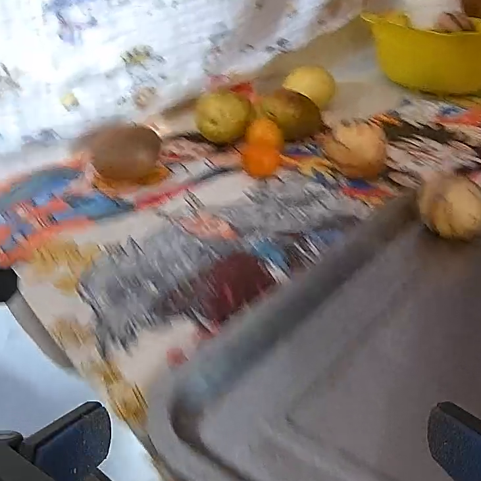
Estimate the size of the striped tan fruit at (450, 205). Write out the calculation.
True size ~ 5.0 cm
Edge pixels: (433, 176), (471, 239)
Apparent size = sqrt((471 - 433)**2 + (239 - 176)**2) = 74 px
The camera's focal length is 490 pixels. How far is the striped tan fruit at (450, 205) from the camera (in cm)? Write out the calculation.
Distance = focal length * true size / apparent size = 490 * 5.0 / 74 = 33.1 cm
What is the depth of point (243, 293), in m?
0.27
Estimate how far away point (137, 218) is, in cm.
36.0
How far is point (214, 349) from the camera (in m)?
0.23
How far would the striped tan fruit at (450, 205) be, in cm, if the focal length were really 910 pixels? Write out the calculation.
Distance = focal length * true size / apparent size = 910 * 5.0 / 74 = 61.5 cm
